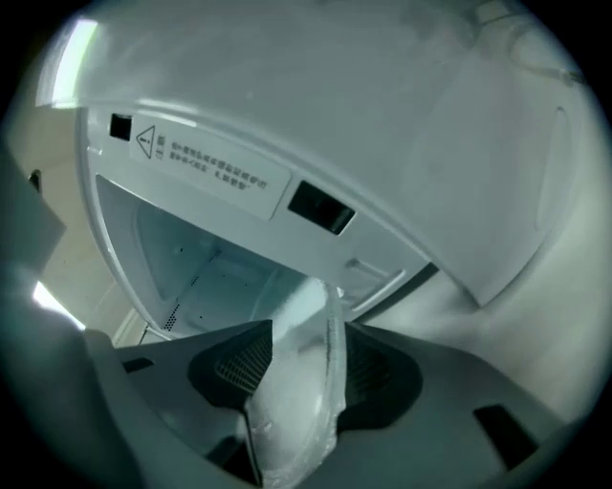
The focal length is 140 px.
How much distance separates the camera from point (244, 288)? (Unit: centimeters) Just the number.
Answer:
36.0
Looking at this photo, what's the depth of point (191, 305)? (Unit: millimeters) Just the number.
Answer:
251
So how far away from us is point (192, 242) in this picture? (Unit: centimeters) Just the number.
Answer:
27.8
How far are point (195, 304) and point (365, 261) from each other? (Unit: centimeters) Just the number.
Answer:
34.8
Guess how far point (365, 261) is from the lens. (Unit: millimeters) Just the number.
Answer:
74
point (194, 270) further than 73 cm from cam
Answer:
no
